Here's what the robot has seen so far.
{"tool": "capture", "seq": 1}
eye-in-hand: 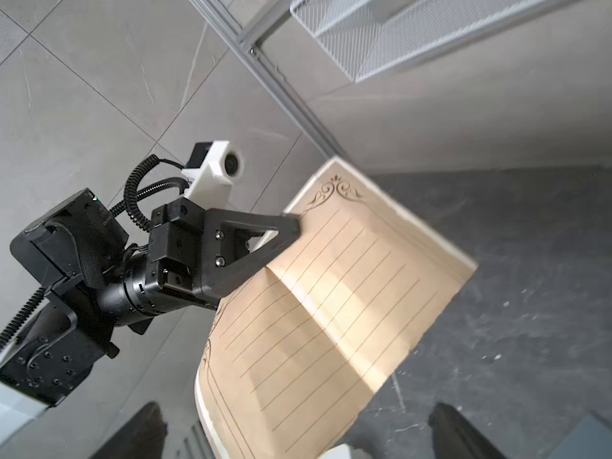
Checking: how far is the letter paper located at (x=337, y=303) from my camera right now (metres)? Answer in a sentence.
It's about 0.222 meters away.
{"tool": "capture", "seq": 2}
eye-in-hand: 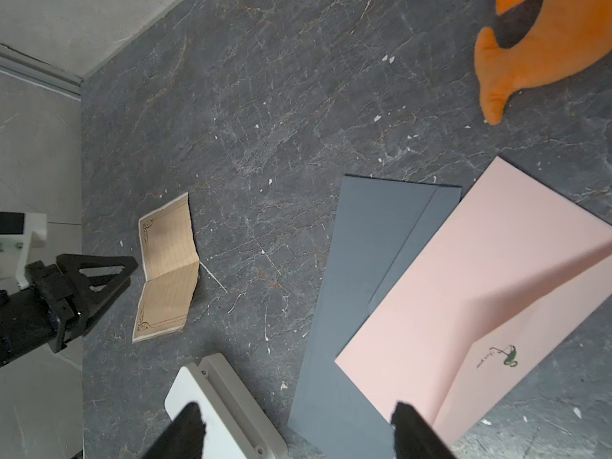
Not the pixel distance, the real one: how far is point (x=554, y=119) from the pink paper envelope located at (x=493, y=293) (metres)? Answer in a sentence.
It comes to 0.129 meters.
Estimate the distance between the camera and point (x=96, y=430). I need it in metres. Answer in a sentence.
That's 0.565 meters.
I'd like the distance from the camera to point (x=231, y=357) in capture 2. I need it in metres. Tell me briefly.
About 0.403 meters from the camera.
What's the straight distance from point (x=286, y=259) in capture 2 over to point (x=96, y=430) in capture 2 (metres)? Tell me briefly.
roughly 0.500 meters
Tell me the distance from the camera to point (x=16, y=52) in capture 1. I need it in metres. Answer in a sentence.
It's roughly 0.543 meters from the lens.
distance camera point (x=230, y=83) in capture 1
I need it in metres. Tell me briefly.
0.747 meters or so.
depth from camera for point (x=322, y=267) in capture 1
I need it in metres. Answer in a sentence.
I'd say 0.235 meters.
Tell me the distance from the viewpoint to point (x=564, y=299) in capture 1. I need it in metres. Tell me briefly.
Close to 0.410 meters.
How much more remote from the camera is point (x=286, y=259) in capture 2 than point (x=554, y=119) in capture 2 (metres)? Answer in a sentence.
That's about 0.123 meters.
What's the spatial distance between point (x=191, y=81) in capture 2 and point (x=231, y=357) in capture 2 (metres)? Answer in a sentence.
It's about 0.364 meters.
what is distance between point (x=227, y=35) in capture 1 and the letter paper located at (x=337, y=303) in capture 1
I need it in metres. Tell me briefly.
About 0.689 meters, straight-line.
